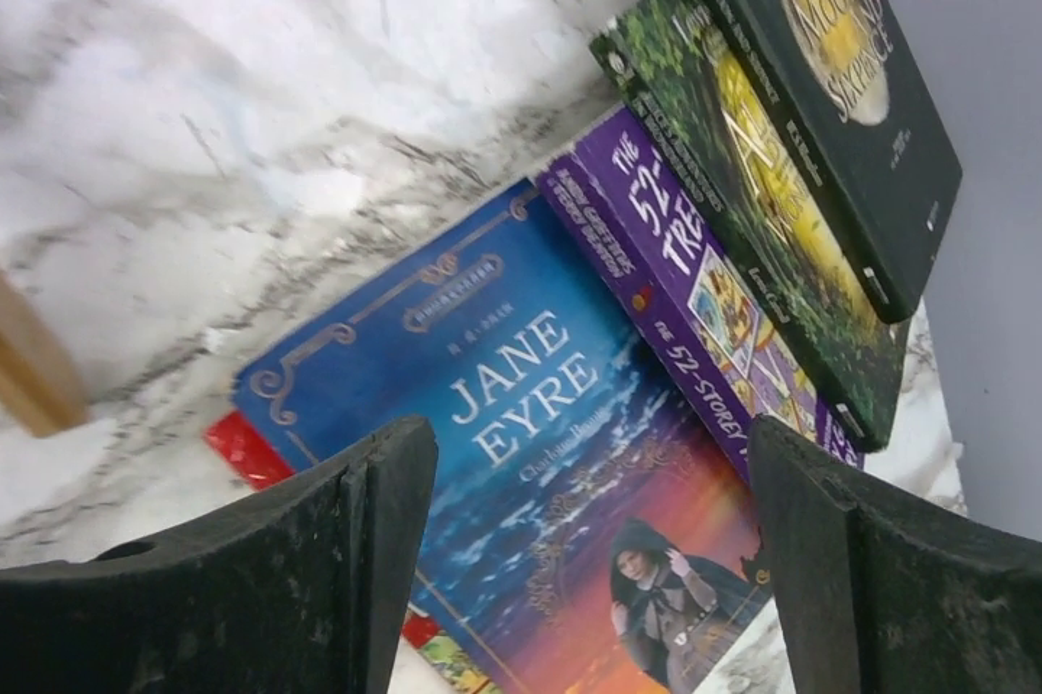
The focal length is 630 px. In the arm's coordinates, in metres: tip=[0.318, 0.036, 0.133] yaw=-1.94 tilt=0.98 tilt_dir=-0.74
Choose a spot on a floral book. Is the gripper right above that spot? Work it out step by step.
Floral book: pixel (592, 577)
Where the gripper would land: (492, 410)
Offset right in the picture ≈ 0.040 m
Offset up in the picture ≈ -0.066 m
Picture right, in the arm's axes = (cos(yaw), sin(yaw)) = (cos(-1.94), sin(-1.94)) = (-0.361, -0.933)
Picture up, in the arm's axes = (-sin(yaw), cos(yaw)) = (0.933, -0.361)
Move = offset right × picture right + offset up × picture up = 0.040 × (-0.361, -0.933) + (-0.066) × (0.933, -0.361) = (-0.076, -0.013) m
Goal = tip + move = (0.318, 0.036) + (-0.076, -0.013) = (0.242, 0.023) m
Length of the move = √((-0.076)² + (-0.013)²) = 0.077 m
Lined up (within 0.02 m)? 0.077 ≥ 0.02, so no
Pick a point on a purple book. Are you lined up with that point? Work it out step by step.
Purple book: pixel (610, 187)
Where the gripper would land: (492, 410)
Offset right in the picture ≈ 0.029 m
Offset up in the picture ≈ 0.072 m
Picture right, in the arm's axes = (cos(yaw), sin(yaw)) = (cos(-1.94), sin(-1.94)) = (-0.361, -0.933)
Picture up, in the arm's axes = (-sin(yaw), cos(yaw)) = (0.933, -0.361)
Move = offset right × picture right + offset up × picture up = 0.029 × (-0.361, -0.933) + 0.072 × (0.933, -0.361) = (0.057, -0.053) m
Goal = tip + move = (0.318, 0.036) + (0.057, -0.053) = (0.375, -0.017) m
Length of the move = √(0.057² + (-0.053)²) = 0.078 m
Lined up (within 0.02 m)? 0.078 ≥ 0.02, so no
